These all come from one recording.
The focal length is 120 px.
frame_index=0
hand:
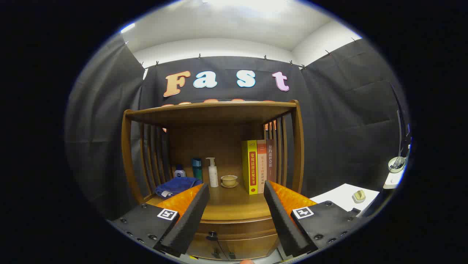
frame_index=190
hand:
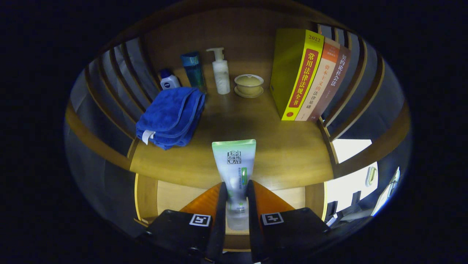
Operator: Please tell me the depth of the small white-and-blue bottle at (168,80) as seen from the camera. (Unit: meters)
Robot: Somewhere near 0.29 m.
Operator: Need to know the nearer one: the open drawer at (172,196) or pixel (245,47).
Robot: Going with pixel (245,47).
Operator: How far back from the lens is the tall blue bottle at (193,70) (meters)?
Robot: Looks like 0.27 m.
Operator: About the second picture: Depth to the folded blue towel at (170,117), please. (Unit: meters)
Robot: Close to 0.23 m.
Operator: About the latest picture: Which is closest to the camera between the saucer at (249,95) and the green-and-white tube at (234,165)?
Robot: The green-and-white tube is closer to the camera.
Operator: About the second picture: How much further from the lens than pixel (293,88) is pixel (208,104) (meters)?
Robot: Approximately 0.13 m.
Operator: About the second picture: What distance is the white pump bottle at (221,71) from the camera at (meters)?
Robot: Somewhere near 0.28 m.
